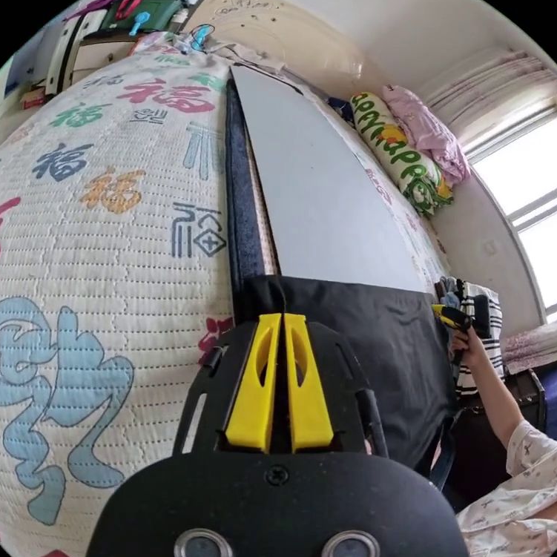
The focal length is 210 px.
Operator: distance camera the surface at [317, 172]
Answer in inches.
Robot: It's roughly 19.9 inches from the lens.
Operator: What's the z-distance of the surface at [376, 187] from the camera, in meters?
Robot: I'd say 0.850 meters.
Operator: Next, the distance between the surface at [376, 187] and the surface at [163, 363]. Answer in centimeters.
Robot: They're about 100.6 centimeters apart.
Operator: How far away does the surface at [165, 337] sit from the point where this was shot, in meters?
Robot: The depth is 0.186 meters.
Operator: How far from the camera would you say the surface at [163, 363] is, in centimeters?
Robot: 17.3 centimeters.
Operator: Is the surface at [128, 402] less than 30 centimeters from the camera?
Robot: yes
